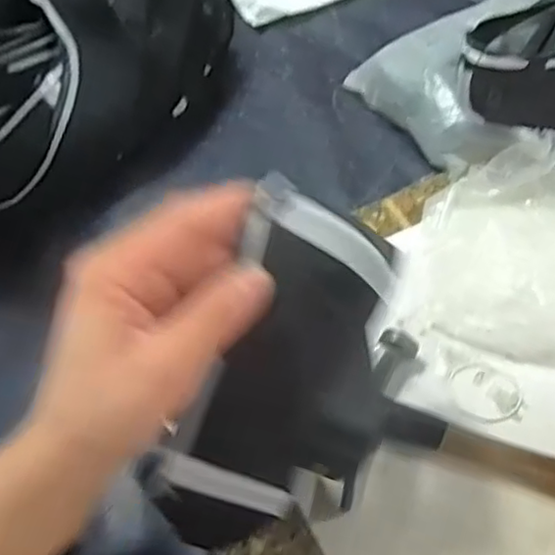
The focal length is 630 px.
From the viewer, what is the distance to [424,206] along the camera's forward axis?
0.521m

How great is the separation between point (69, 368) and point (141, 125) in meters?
0.350

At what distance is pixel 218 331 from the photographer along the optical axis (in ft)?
0.915

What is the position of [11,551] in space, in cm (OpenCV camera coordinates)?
(-10.8, 11.7, 29.1)

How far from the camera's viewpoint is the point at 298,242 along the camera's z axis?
273 millimetres

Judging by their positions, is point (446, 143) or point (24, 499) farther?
point (446, 143)

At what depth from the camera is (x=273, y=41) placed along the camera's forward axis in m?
0.671

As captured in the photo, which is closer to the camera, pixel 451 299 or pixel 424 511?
pixel 424 511

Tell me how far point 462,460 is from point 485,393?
0.190ft

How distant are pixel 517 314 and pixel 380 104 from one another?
252mm

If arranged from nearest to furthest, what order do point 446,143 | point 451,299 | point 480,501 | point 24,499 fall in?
point 24,499
point 480,501
point 451,299
point 446,143

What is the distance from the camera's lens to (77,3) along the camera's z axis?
1.735 feet

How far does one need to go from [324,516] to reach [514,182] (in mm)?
300

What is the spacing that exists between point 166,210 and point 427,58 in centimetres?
36.4

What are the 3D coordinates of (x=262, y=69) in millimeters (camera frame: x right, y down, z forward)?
(-7, -203, 656)

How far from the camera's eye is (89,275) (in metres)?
0.275

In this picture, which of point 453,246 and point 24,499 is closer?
point 24,499

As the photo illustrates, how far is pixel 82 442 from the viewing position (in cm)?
28.4

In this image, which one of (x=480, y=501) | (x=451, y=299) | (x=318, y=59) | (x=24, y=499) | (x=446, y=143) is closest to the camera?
(x=24, y=499)

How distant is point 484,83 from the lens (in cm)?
44.9

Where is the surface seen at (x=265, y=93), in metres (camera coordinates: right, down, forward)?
(-0.004, -0.175, 0.641)

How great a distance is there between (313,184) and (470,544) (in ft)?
1.119

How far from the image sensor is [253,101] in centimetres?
63.9
